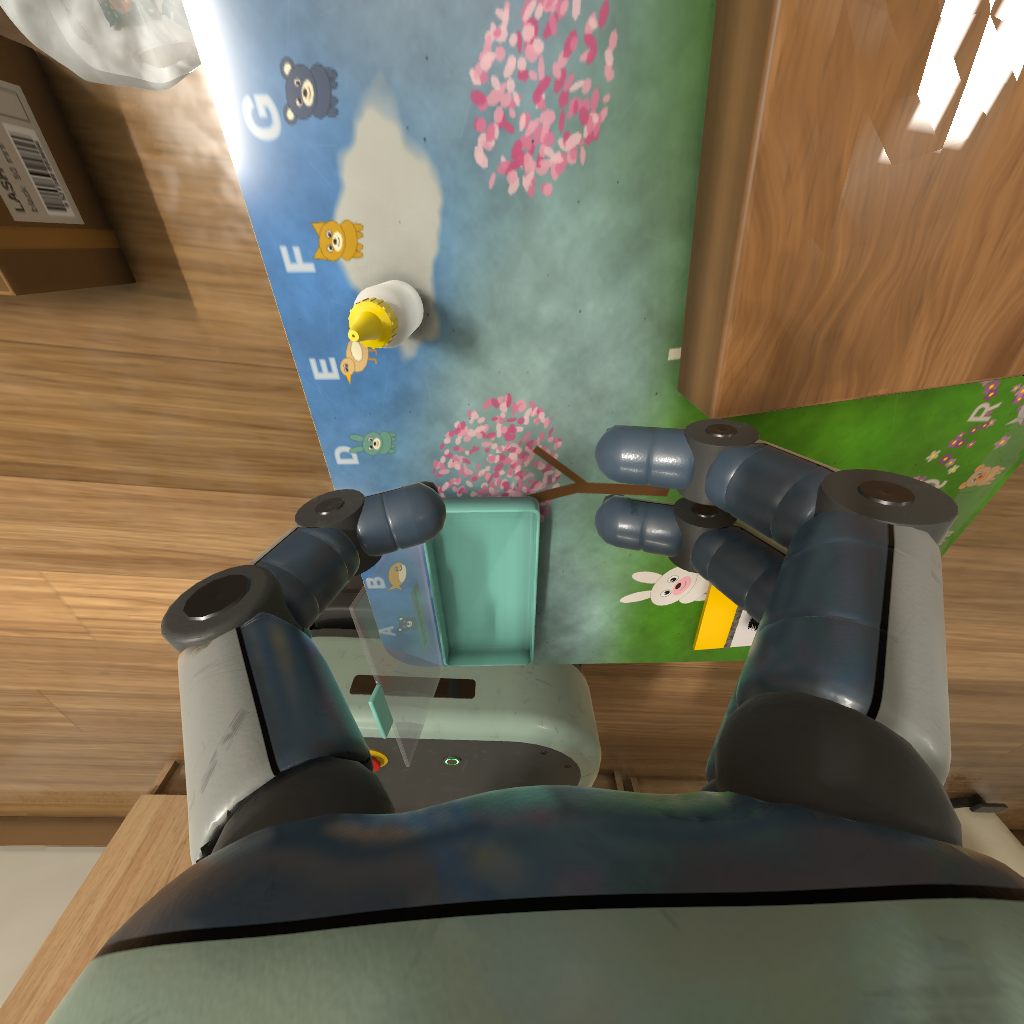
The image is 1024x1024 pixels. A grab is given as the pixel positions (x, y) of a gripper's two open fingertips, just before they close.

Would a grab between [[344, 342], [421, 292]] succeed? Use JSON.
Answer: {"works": true}

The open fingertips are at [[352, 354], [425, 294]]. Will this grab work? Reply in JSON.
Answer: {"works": true}

